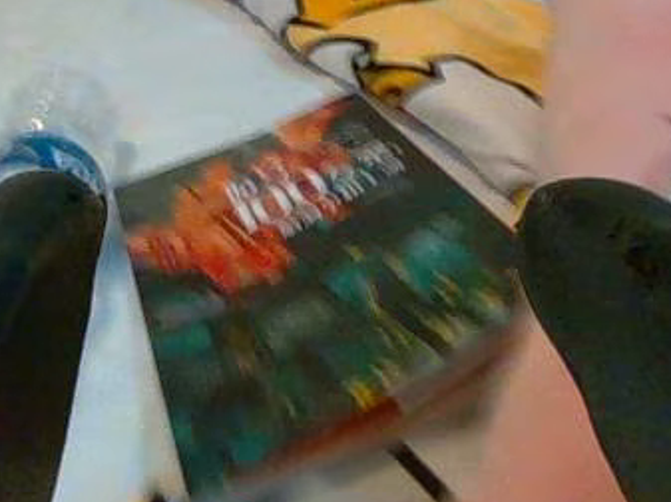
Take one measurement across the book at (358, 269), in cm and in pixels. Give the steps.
Physical size ≈ 14.0 cm
Endpoints: (154, 347), (497, 217)
Apparent size = √((497 - 154)² + (347 - 217)²) = 367 px
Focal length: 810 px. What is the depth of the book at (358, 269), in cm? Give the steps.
Distance = focal length · physical size / apparent size = 810 · 14.0 / 367 = 30.9 cm
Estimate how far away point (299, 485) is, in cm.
25.6
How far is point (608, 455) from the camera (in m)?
0.09
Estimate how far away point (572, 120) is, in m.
0.27
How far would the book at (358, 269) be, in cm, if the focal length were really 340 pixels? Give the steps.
Distance = focal length · physical size / apparent size = 340 · 14.0 / 367 = 13.0 cm
